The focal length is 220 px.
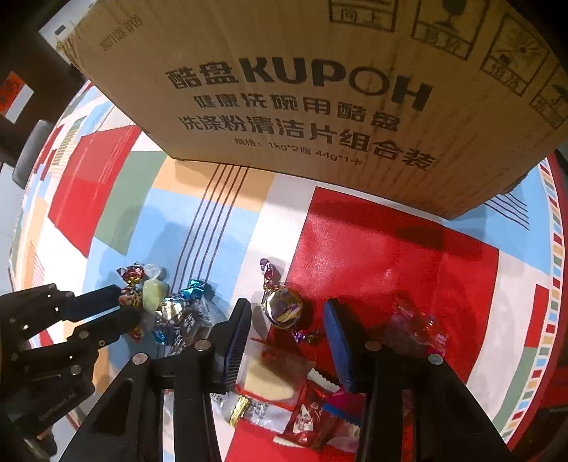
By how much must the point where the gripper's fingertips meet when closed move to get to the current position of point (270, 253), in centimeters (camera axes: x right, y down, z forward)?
(-1.2, -3.1, 1.0)

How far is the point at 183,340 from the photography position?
4.64 inches

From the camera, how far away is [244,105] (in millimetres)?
82

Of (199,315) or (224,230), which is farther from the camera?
(224,230)

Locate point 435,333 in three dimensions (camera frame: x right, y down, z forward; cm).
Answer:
(9.2, 5.5, 10.6)

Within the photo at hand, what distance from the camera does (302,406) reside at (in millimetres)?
106

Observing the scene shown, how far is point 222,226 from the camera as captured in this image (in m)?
0.15

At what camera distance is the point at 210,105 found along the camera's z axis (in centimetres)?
8.5

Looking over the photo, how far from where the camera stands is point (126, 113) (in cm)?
9.5

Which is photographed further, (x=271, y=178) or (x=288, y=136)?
(x=271, y=178)

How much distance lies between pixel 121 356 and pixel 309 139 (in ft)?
0.76

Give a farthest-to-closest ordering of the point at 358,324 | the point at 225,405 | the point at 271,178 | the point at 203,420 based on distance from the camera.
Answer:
1. the point at 271,178
2. the point at 225,405
3. the point at 358,324
4. the point at 203,420

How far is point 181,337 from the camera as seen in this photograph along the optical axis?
0.391ft

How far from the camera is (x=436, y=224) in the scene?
12.6 cm

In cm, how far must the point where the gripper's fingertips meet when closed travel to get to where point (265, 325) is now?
2.1

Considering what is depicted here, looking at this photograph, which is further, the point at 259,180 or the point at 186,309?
the point at 259,180

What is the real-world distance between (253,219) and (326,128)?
8.0 cm

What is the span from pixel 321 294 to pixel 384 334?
0.05 meters

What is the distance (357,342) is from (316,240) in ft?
0.24

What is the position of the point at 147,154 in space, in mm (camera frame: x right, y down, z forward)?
(-145, -94, 179)

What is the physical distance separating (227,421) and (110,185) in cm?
25.7

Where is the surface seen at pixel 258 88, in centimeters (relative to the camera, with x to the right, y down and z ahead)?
(-1.1, -6.1, 6.9)

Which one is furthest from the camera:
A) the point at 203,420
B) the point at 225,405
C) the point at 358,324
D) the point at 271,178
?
the point at 271,178

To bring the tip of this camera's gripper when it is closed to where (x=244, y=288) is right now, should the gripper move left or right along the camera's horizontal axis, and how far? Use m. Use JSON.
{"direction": "left", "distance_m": 0.029}

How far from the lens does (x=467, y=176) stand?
0.07 m

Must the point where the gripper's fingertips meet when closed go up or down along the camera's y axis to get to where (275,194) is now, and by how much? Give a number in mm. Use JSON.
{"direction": "up", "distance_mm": 71}
